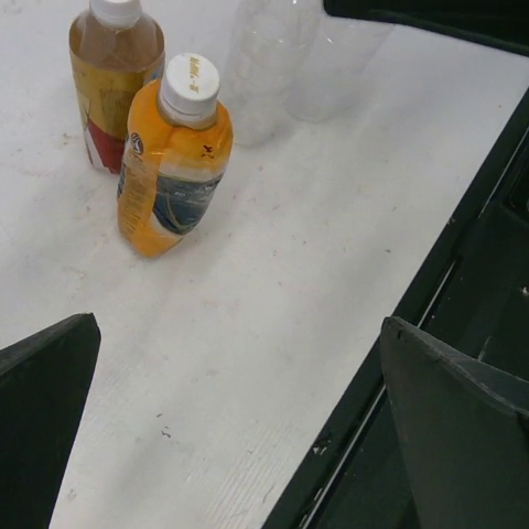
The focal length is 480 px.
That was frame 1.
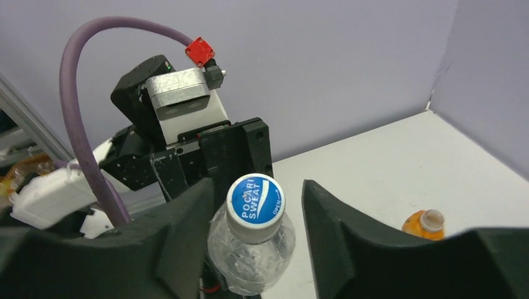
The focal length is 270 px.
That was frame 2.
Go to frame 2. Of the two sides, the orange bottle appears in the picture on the right.
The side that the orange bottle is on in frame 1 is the left.
